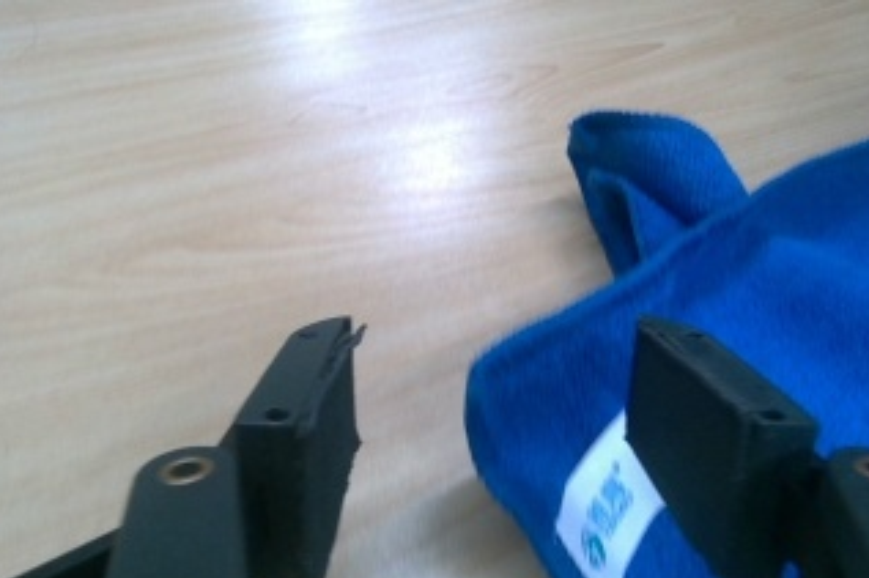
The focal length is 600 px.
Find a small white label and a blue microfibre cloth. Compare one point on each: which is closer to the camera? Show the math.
Small white label: at (612, 502), depth ≈ 12.7 cm
Blue microfibre cloth: at (807, 267), depth ≈ 17.3 cm
Compare the depths: 12.7 < 17.3
Answer: small white label
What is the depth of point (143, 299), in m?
0.16
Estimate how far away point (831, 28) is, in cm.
34.2
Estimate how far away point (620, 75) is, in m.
0.28
